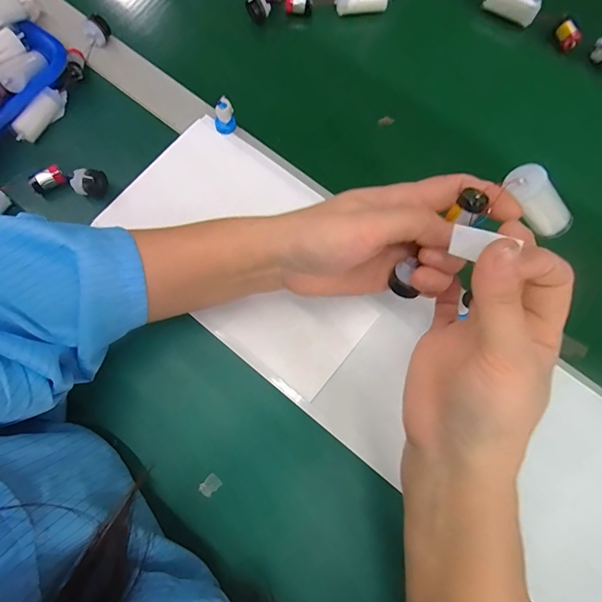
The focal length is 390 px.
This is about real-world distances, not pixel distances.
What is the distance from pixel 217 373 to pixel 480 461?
0.198m

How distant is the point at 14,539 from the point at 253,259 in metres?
0.183

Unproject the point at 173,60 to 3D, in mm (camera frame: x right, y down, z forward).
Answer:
(-220, -410, 682)

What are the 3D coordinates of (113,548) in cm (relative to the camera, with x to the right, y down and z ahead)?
(-10.0, 13.2, 19.4)

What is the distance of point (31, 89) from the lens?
338 millimetres

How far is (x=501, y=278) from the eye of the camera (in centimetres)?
17.4

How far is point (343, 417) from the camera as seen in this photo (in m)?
0.296

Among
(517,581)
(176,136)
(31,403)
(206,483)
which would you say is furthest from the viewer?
(176,136)

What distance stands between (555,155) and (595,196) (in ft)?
0.212

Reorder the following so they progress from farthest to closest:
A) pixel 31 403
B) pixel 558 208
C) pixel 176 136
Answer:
pixel 176 136 → pixel 558 208 → pixel 31 403

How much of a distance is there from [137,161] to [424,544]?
1.194 feet

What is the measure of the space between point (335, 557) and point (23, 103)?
1.492ft

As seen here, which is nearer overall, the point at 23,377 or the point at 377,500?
the point at 23,377

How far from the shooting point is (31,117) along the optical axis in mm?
343

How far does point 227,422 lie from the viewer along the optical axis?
0.305m

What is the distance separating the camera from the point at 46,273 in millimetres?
233

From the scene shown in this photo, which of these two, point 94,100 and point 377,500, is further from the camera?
point 94,100

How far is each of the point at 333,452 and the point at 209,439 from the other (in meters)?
0.098

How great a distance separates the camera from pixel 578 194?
1.551 feet

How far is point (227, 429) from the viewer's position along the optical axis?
11.97 inches

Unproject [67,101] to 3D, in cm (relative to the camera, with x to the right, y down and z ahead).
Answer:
(-21.9, -18.6, 36.3)

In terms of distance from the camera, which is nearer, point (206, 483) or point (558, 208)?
point (558, 208)

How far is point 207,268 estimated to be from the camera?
24.5 cm
